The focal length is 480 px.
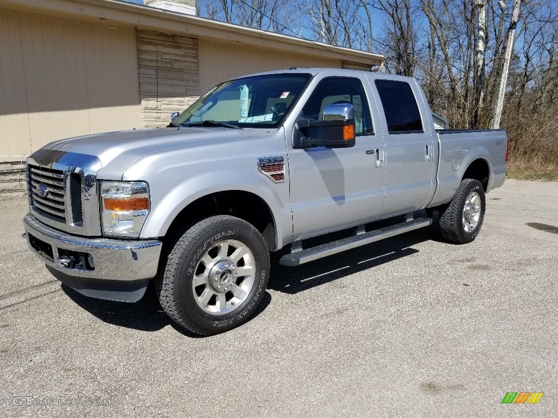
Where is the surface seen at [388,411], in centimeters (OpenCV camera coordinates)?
(61, 113, 270)

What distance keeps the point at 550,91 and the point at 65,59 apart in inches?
676

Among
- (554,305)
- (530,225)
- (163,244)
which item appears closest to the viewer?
(163,244)

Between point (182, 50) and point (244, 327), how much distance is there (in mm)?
8390

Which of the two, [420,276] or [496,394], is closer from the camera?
[496,394]

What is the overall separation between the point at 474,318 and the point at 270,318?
5.44 feet

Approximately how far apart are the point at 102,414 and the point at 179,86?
904 centimetres

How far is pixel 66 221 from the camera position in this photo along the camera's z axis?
3367mm

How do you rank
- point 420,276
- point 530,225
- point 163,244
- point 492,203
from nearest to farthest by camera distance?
1. point 163,244
2. point 420,276
3. point 530,225
4. point 492,203

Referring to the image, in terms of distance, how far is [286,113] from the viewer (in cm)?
407

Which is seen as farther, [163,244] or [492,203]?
[492,203]

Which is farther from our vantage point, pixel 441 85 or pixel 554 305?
pixel 441 85

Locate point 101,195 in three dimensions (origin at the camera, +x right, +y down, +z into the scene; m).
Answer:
(-1.16, -0.09, 3.17)

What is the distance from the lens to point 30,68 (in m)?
8.50

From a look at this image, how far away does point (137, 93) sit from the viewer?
1002 centimetres

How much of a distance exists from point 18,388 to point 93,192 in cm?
127

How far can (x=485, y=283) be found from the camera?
4762 mm

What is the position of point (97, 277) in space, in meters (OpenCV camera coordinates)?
(-1.21, 0.46, 3.23)

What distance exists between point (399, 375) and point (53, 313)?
283 centimetres

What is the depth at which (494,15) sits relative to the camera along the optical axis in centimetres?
1844

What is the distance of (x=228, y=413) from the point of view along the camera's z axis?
8.84 ft

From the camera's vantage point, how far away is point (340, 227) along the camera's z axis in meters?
4.56

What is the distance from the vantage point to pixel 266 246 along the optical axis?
3.92 m
